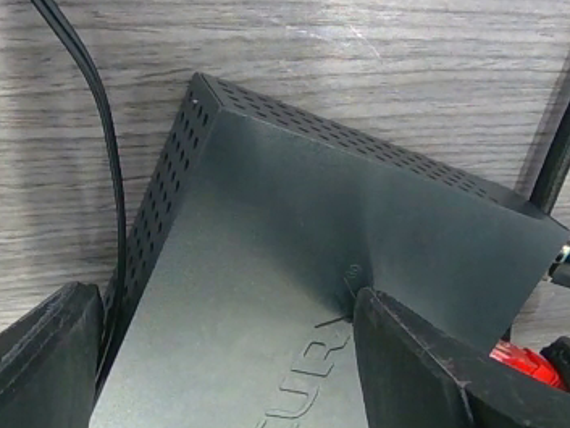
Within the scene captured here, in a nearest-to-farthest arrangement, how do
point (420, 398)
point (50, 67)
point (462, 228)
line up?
point (420, 398) → point (50, 67) → point (462, 228)

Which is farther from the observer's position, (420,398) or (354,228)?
(354,228)

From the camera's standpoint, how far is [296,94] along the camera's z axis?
0.487 ft

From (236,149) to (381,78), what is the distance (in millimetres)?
48

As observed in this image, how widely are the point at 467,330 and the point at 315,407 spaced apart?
44 millimetres

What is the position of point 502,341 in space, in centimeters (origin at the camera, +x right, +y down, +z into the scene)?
(6.9, 4.1, 20.5)

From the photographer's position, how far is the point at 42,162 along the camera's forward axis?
0.449 ft

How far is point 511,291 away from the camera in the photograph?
0.542 ft

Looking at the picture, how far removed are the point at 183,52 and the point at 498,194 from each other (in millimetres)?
87

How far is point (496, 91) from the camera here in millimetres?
166

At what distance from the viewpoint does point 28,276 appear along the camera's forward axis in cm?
14.8

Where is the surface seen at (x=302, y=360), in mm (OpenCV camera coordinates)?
(4, 36, 155)

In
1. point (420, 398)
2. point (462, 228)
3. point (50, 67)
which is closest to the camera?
point (420, 398)

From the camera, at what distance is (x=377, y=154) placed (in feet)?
0.47

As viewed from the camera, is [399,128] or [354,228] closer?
[354,228]

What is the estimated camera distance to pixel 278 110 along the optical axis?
0.453ft

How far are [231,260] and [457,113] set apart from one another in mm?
72

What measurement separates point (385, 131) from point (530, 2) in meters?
0.05

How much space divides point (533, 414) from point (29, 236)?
113 millimetres

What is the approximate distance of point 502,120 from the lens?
17.0cm

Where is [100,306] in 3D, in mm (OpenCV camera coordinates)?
(-43, 21, 144)

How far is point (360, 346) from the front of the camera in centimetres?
14.1

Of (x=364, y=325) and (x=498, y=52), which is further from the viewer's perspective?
(x=498, y=52)
